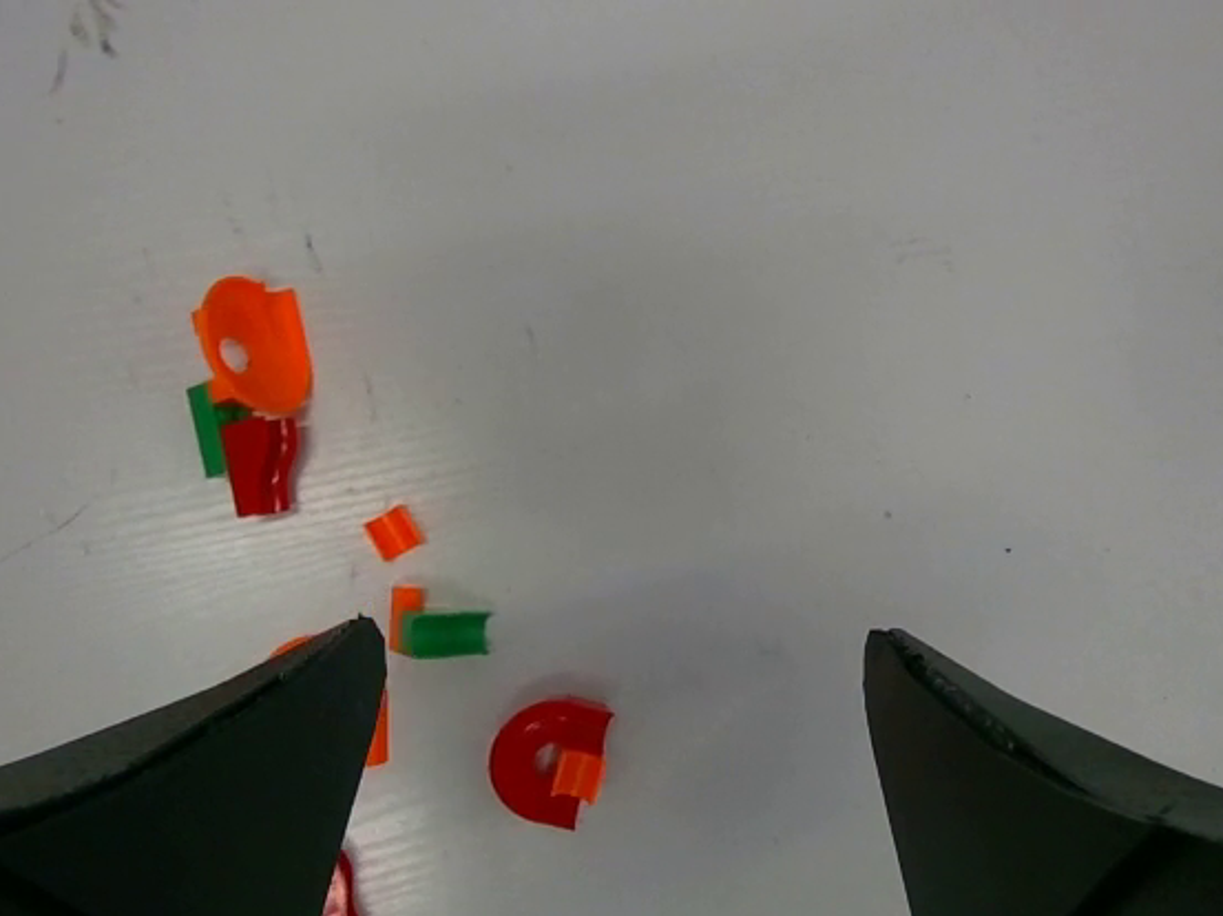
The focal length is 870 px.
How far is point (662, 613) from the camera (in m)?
0.342
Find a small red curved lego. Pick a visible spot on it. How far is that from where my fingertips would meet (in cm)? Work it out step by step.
Where the fingertips would meet: at (621, 639), depth ≈ 14.9 cm
Small red curved lego: at (567, 724), depth ≈ 31.5 cm
Forward = object depth − fingertip depth = 31.5 − 14.9 = 16.6 cm
Right of the fingertips ≈ -2.6 cm
Down from the fingertips ≈ 5.1 cm
Distance = √(forward² + right² + down²) = √(16.6² + (-2.6)² + 5.1²) = 17.6 cm
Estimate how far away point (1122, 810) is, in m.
0.074
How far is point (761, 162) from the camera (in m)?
0.356
